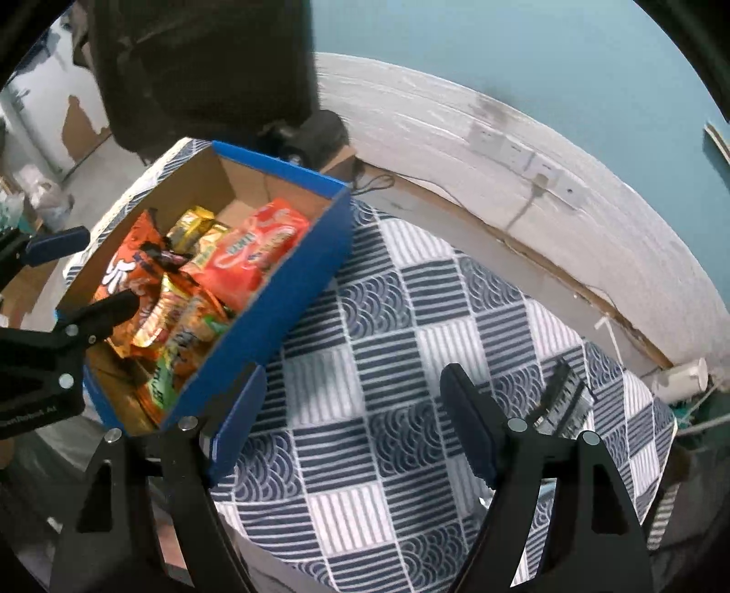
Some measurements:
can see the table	yes
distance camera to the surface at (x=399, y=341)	10.5 inches
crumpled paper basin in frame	no
